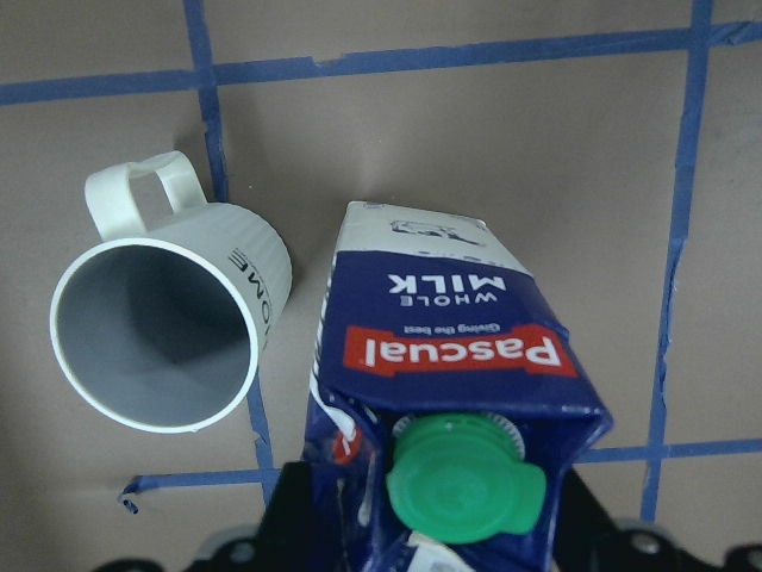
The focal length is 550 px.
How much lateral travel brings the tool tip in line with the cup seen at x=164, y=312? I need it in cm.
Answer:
12.9 left
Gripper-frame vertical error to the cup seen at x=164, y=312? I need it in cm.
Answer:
2.8 up
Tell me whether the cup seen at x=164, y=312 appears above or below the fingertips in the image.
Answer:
above
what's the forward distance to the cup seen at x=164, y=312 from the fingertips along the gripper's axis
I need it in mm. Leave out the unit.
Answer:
138
